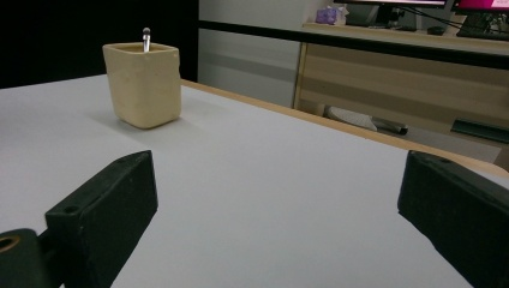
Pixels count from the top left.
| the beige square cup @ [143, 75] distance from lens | 13.4 inches |
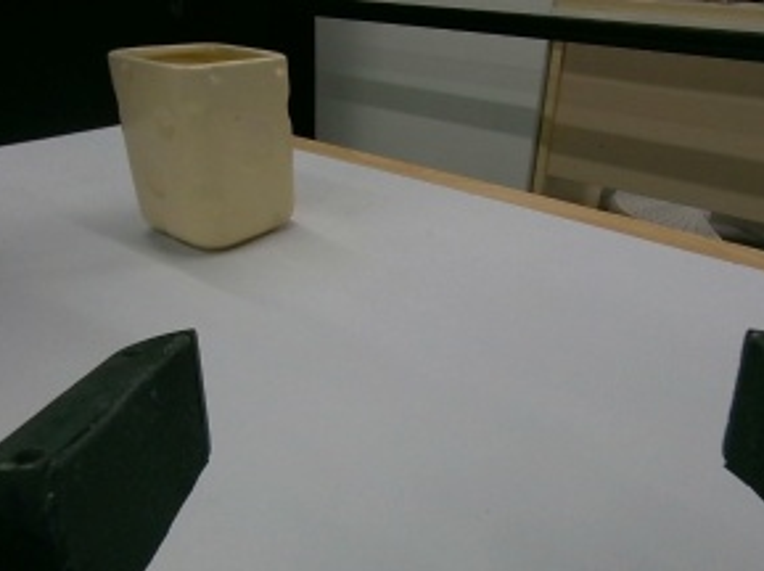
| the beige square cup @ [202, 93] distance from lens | 12.0 inches |
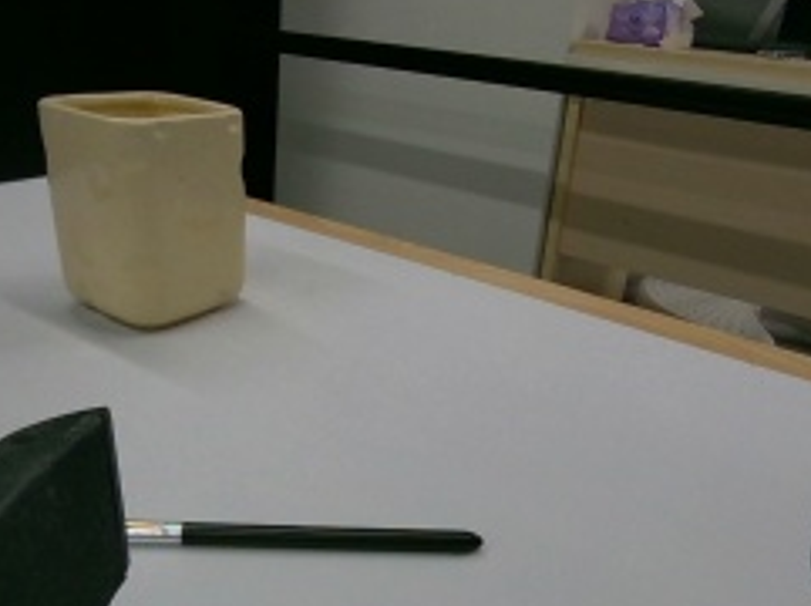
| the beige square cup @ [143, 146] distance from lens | 13.5 inches |
